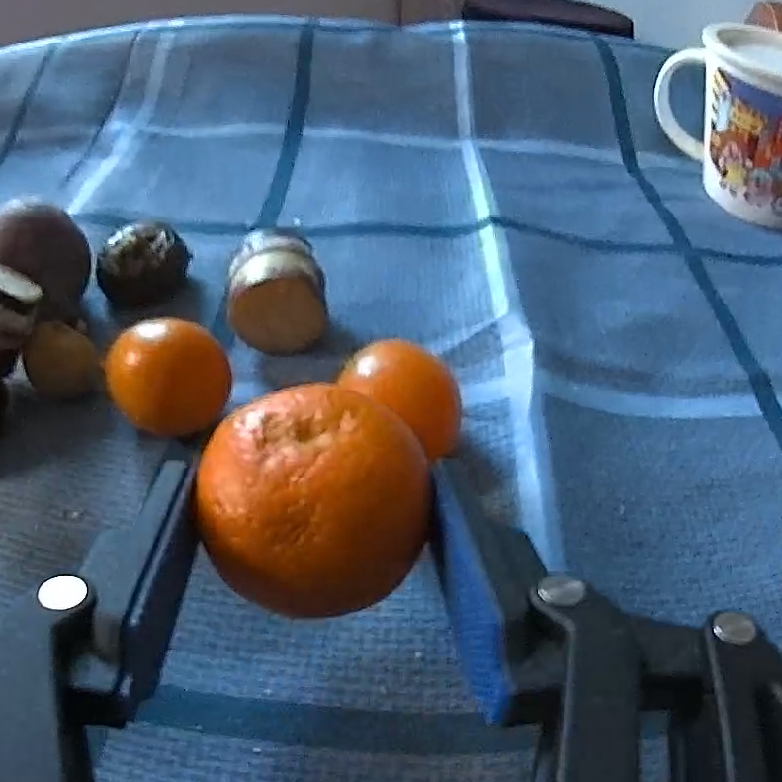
In a photo editor, should I drag the small brown oval fruit at (59, 356) right or left to bring it horizontally closer to the large round orange at (312, 485)? right
Sliding the large round orange at (312, 485) straight sideways in the image until it meets the small brown oval fruit at (59, 356), which direction would it travel: left or right? left
Suppose a cable pulls the small brown oval fruit at (59, 356) and the large round orange at (312, 485) toward the lens at the same speed. Does the large round orange at (312, 485) arrive first? yes
Which is safer from a crop that removes the top part of the photo, the small brown oval fruit at (59, 356) or the large round orange at (312, 485)? the large round orange
